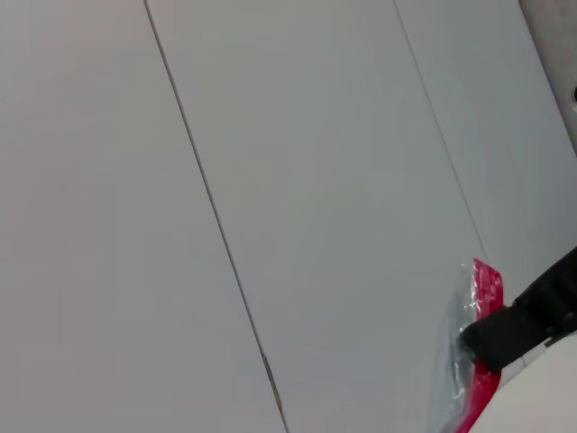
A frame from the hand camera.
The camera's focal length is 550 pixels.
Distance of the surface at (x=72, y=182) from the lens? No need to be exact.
404 mm
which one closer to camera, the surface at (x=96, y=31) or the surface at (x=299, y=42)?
The surface at (x=96, y=31)
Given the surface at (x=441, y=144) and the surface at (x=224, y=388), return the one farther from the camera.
The surface at (x=441, y=144)
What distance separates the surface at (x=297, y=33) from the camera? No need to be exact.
557 mm
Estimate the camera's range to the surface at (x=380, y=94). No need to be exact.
612 mm
